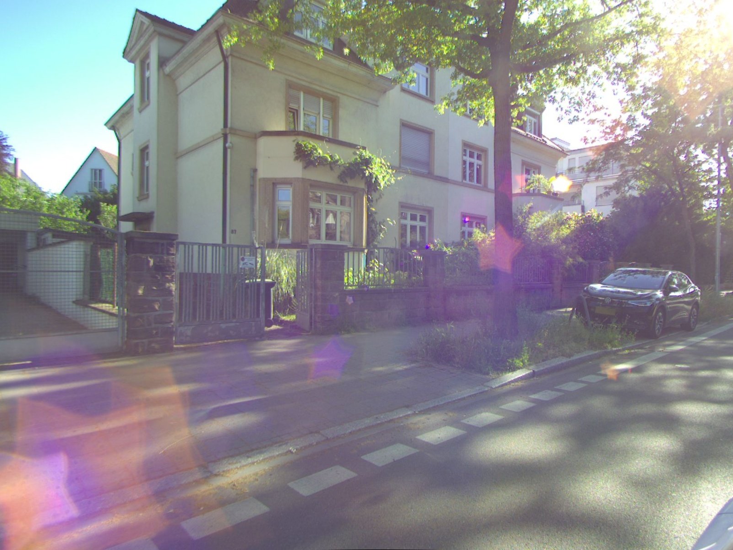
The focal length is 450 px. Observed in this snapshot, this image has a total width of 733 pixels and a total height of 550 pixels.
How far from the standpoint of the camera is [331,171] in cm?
1407

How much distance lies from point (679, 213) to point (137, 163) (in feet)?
94.3

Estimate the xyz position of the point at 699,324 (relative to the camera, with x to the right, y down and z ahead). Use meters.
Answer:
(9.70, 1.39, 12.93)

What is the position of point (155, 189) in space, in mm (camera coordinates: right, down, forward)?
(-7355, -2882, 16081)

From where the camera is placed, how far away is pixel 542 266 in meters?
15.6

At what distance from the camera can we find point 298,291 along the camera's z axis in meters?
10.4

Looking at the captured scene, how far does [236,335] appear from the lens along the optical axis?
325 inches

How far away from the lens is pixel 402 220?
1816cm

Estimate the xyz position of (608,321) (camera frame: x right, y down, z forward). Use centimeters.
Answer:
(515, 94, 951)

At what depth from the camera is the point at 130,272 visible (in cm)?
710

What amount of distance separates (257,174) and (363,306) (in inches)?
238

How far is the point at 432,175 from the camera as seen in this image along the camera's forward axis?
18976 millimetres

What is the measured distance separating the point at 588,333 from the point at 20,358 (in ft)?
30.8

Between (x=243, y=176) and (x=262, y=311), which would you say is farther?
(x=243, y=176)

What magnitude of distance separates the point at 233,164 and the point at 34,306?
272 inches

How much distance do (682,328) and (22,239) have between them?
2415cm

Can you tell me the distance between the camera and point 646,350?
8.63 metres

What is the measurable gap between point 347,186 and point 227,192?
363cm

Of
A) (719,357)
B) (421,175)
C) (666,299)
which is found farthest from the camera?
(421,175)

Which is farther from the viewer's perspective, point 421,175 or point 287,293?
point 421,175

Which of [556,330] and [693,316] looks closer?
[556,330]

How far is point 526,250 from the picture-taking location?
48.0 ft

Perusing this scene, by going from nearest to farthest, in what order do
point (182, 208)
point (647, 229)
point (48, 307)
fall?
point (48, 307), point (182, 208), point (647, 229)
